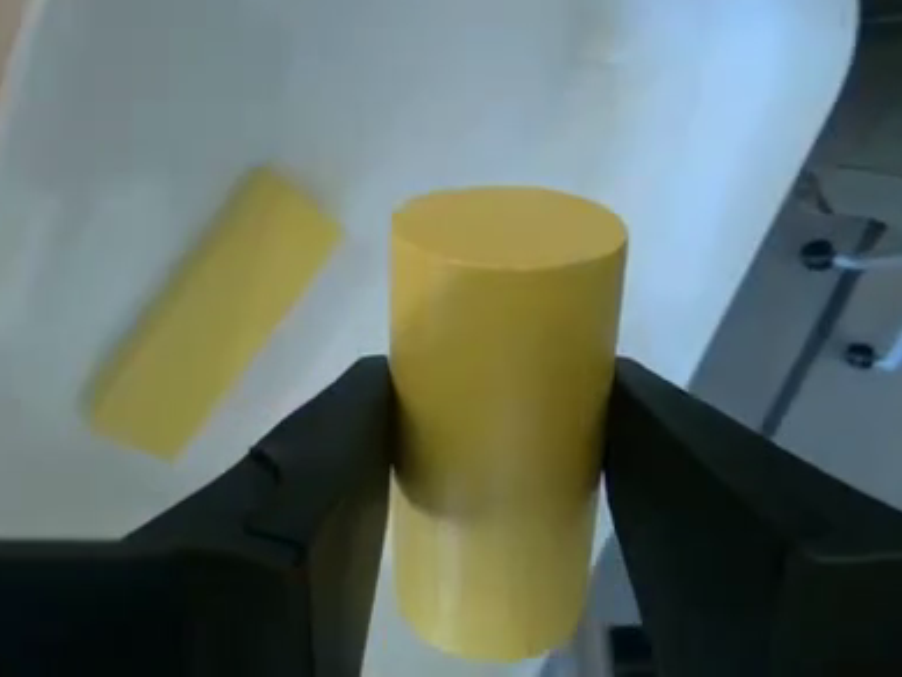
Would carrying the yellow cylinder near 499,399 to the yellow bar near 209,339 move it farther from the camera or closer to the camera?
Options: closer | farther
farther
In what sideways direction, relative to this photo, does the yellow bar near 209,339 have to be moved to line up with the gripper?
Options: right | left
right
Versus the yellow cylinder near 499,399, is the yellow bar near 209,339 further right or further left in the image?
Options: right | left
left
